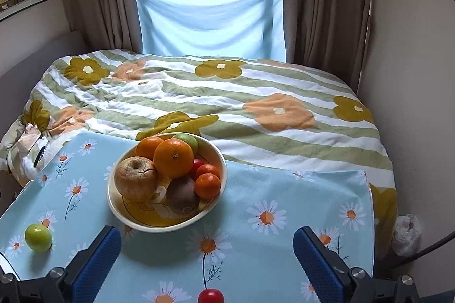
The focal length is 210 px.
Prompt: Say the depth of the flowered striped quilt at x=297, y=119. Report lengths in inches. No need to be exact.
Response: Around 28 inches.

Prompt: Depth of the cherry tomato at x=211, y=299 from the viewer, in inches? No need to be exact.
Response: The camera is 8 inches from the cherry tomato at x=211, y=299.

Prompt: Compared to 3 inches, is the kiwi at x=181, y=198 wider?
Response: No

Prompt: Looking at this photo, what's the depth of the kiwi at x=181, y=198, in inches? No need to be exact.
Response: That's 11 inches.

